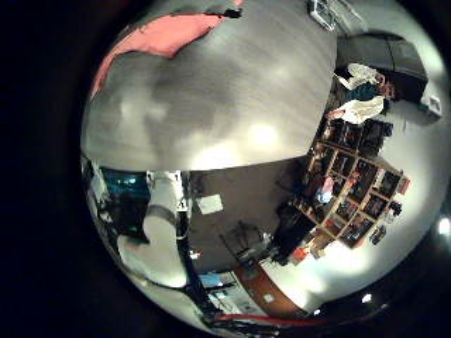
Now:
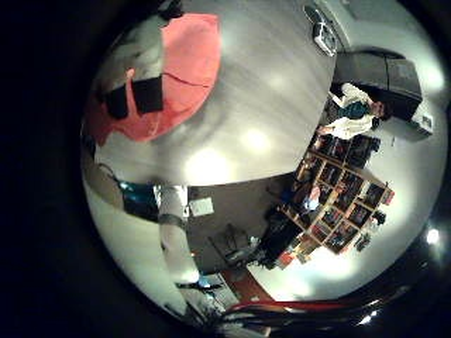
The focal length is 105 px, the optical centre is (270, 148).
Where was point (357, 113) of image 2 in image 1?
[366, 95]
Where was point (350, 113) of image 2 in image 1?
[359, 95]
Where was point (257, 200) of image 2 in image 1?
[267, 195]
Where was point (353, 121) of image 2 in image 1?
[363, 103]
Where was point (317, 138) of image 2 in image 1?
[327, 126]
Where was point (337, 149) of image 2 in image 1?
[348, 137]
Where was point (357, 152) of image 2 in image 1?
[369, 139]
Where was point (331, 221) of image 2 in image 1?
[346, 214]
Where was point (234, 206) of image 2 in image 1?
[244, 202]
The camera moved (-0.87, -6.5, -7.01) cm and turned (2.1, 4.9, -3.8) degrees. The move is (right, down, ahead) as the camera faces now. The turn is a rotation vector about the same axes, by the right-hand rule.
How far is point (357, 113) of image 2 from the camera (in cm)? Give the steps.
Match in image 1: (366, 95)
Lens distortion: too large to triangulate
Estimated depth ≈ 89.2 cm
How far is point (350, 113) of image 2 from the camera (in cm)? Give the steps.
Match in image 1: (359, 95)
Lens distortion: too large to triangulate
Estimated depth ≈ 94.5 cm
